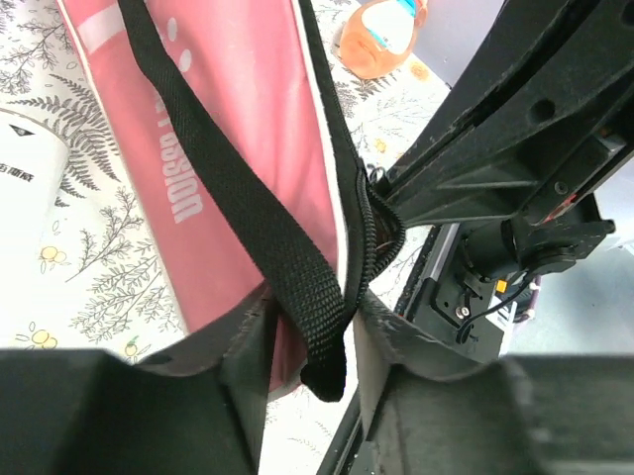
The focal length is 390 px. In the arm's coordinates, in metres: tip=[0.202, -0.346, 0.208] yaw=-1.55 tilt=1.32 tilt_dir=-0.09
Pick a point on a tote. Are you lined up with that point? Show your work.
Tote: at (214, 91)
Spot straight below the gripper: (313, 291)
Error right in the image ≈ -0.048 m
Error up in the image ≈ 0.086 m
Image right, in the arm's axes = (cos(yaw), sin(yaw)) = (cos(-1.55), sin(-1.55)) = (0.021, -1.000)
Image up, in the arm's axes = (-sin(yaw), cos(yaw)) = (1.000, 0.021)
Move = error right * image right + error up * image up = -0.048 * (0.021, -1.000) + 0.086 * (1.000, 0.021) = (0.085, 0.050) m
New position = tip + move = (0.202, -0.346) + (0.085, 0.050) = (0.287, -0.296) m
Distance to move = sqrt(0.085^2 + 0.050^2) = 0.099 m
Lined up (within 0.02 m)? 0.099 >= 0.02, so no
